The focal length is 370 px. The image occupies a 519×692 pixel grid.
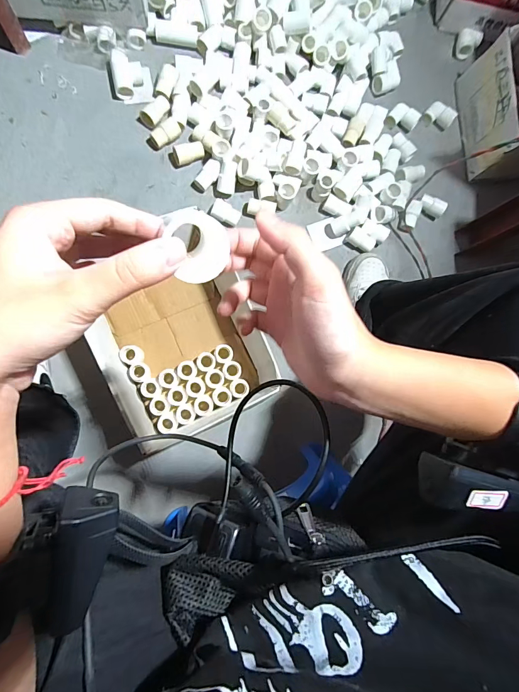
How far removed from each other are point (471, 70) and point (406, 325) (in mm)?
589

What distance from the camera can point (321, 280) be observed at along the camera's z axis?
180mm

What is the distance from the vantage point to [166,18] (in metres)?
0.631

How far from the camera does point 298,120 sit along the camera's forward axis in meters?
0.654

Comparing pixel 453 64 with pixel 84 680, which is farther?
pixel 453 64

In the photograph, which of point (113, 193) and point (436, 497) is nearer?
point (436, 497)

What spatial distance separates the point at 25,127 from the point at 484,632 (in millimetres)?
831

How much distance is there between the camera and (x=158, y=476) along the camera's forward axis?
0.594m

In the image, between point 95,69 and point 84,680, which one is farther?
point 95,69

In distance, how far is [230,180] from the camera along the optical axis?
62.9cm

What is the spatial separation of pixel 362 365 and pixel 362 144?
0.615 metres

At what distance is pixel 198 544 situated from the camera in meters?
0.302

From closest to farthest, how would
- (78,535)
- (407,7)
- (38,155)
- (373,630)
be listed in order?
(78,535) < (373,630) < (38,155) < (407,7)

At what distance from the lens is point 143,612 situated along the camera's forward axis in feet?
0.872

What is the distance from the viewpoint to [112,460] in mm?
587

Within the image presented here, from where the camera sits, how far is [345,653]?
22.2cm

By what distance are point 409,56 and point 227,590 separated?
2.952ft

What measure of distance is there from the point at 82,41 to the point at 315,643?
87.2 cm

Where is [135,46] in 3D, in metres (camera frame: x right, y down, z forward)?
(-0.213, -0.515, 0.630)

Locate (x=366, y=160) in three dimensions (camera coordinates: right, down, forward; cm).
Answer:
(19.4, -33.8, 66.7)

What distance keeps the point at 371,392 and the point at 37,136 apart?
2.310ft

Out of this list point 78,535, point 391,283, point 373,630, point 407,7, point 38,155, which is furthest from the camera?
point 407,7

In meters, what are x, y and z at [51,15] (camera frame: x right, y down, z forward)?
(-0.335, -0.532, 0.590)
